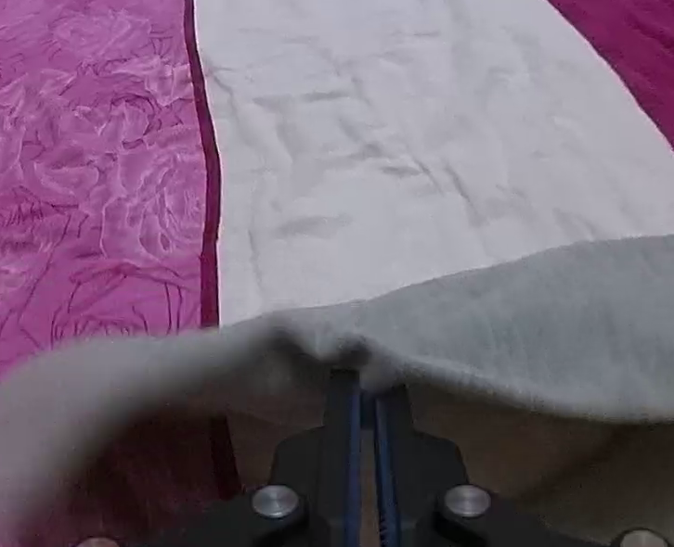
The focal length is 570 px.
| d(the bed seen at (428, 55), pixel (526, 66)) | 6.8 cm |
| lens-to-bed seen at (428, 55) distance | 36.7 cm |
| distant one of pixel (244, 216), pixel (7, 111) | Pixel (7, 111) |
